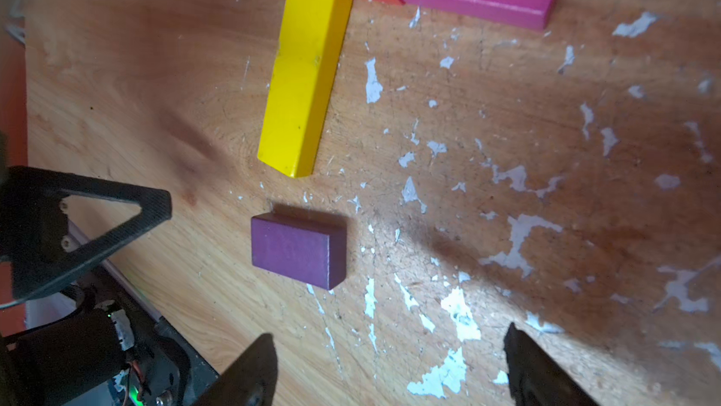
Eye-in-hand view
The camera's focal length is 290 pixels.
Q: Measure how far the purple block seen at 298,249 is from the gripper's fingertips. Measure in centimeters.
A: 8.3 cm.
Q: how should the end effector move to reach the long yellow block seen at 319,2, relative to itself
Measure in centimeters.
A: 3.7 cm left; 9.9 cm up; 9.9 cm forward.
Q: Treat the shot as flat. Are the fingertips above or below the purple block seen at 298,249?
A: Below.
